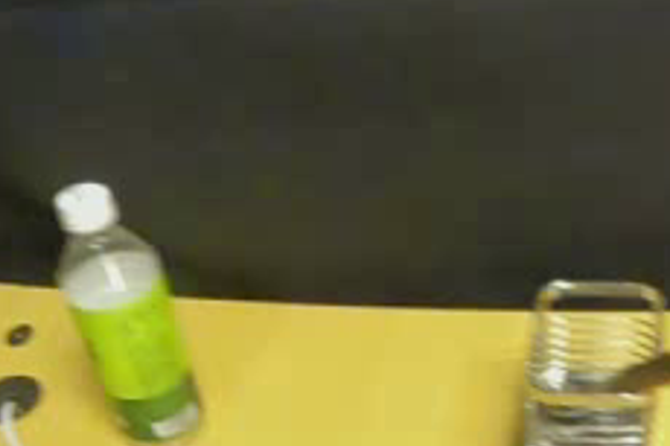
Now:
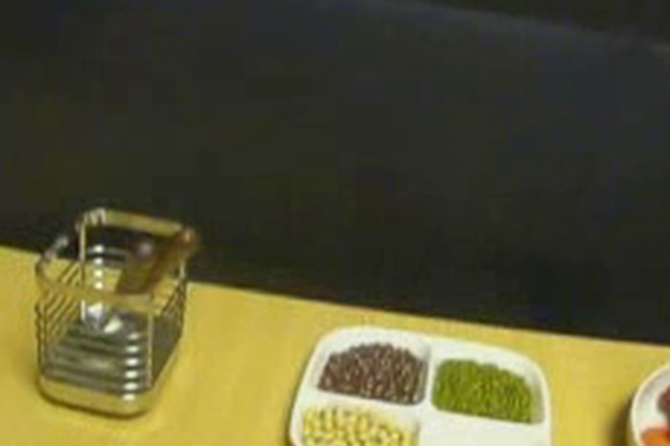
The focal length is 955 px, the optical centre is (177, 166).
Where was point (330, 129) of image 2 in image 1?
out of view
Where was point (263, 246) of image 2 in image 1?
[664, 260]
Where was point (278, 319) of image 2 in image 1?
out of view
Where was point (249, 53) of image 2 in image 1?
[661, 70]
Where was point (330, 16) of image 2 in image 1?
out of view
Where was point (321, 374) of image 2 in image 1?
out of view
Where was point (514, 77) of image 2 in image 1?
out of view
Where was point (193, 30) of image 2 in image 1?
[599, 54]
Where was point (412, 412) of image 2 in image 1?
out of view
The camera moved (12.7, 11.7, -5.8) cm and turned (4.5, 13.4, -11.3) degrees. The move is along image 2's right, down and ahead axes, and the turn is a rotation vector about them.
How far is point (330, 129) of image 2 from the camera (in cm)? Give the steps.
Same point in image 1: out of view, so can't triangulate
Depth by eye: about 68.9 cm
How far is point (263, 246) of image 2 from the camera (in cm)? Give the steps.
Same point in image 1: (664, 260)
Lens distortion: too large to triangulate
Depth by eye: about 74.3 cm
